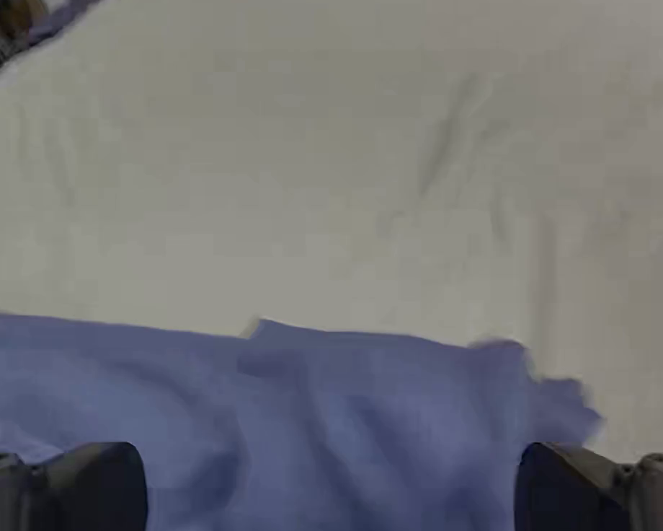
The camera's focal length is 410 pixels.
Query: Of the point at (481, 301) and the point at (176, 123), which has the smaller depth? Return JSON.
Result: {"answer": "point at (481, 301)"}
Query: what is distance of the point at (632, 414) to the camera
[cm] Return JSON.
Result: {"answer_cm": 19.1}
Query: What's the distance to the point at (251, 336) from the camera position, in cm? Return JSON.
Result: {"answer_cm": 28.8}
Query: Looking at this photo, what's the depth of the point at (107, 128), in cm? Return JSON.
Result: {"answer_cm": 50.9}
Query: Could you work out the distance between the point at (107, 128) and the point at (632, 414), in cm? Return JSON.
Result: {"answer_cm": 65.7}
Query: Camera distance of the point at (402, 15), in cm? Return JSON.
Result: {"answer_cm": 47.5}
